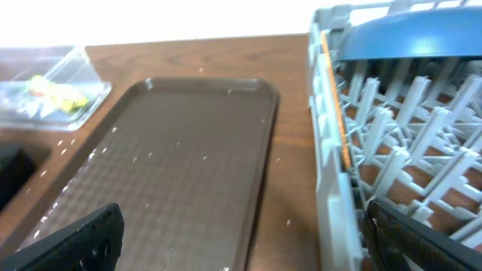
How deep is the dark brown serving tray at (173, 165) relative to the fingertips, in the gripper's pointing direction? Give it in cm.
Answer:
23.4cm
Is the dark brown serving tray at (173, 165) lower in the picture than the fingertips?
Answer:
no
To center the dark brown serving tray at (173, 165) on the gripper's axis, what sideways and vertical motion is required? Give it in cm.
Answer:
left by 9.7cm, down by 11.8cm
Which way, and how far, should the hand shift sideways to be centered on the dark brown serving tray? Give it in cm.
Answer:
left by 9.7cm
